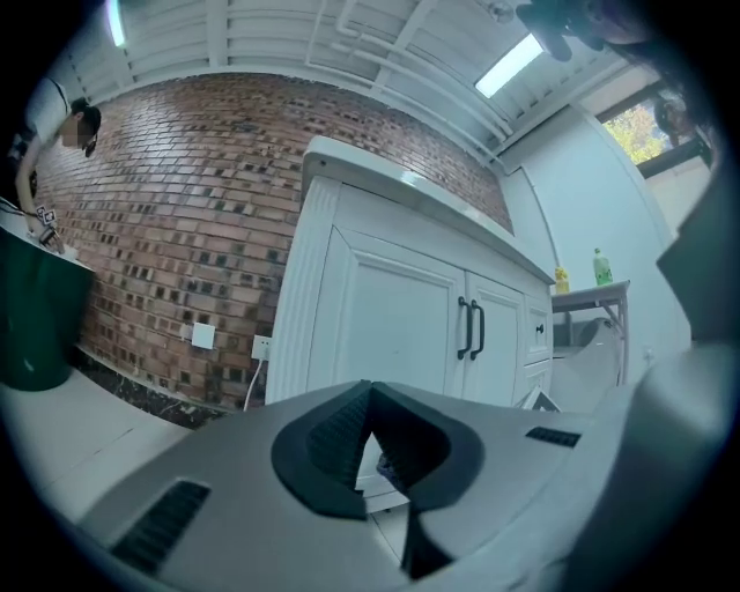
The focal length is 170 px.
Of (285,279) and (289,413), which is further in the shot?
(285,279)

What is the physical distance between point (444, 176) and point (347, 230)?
4.727 feet

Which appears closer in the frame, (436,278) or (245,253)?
(436,278)

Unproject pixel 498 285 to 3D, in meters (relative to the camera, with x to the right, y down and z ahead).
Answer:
(0.351, -0.021, 0.407)

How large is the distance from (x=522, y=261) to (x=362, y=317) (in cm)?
57.1

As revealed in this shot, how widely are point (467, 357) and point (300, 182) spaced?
0.968 meters

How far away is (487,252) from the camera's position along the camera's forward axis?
0.410m

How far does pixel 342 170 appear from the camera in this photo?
257mm

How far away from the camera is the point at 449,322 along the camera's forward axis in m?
0.322

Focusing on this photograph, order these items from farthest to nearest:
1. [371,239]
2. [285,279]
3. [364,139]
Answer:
[364,139], [371,239], [285,279]

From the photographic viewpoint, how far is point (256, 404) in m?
0.520

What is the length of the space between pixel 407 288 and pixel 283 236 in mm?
617

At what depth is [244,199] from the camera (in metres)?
0.634

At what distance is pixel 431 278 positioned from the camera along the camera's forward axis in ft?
1.051

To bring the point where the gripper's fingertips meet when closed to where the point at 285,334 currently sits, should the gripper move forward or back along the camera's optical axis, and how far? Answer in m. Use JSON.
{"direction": "forward", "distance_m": 0.099}

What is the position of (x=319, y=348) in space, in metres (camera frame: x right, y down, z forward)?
(-0.065, 0.075, 0.223)

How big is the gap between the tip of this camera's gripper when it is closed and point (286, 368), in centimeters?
15.3

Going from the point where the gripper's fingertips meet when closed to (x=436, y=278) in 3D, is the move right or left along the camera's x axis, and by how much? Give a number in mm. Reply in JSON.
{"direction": "right", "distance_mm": 124}

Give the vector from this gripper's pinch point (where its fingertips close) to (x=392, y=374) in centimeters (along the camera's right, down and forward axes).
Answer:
(3.0, 7.5, 14.9)

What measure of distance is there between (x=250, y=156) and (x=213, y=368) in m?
1.004

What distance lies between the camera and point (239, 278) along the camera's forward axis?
1.933 ft

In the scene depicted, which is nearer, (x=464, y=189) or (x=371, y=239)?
(x=371, y=239)

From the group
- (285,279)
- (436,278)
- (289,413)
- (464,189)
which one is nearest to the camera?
(289,413)

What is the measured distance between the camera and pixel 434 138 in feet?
4.344

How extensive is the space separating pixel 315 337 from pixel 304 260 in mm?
106

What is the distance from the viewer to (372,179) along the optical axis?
273 millimetres

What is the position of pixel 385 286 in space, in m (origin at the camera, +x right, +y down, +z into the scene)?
(0.028, -0.011, 0.282)
